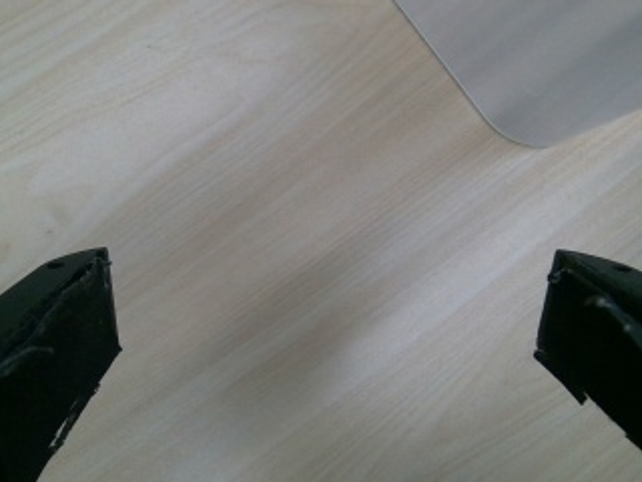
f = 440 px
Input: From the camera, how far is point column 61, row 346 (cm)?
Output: 7.0 centimetres
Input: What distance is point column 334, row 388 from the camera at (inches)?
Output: 7.1 inches
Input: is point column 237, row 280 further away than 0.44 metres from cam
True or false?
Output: False
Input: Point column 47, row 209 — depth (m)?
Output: 0.172 metres
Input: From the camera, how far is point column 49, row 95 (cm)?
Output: 17.5 centimetres
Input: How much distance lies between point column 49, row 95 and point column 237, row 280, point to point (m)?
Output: 0.112 metres
